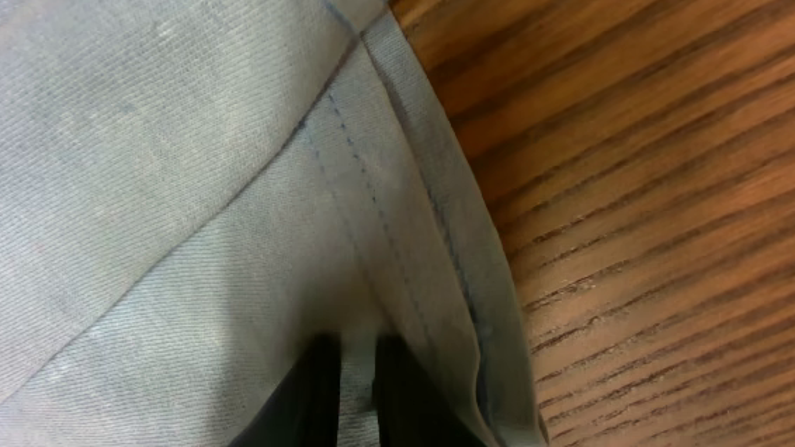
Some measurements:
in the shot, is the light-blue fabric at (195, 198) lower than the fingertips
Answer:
no
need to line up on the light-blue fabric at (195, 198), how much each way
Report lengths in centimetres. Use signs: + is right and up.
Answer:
-3, 4
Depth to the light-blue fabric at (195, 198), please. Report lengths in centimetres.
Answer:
8
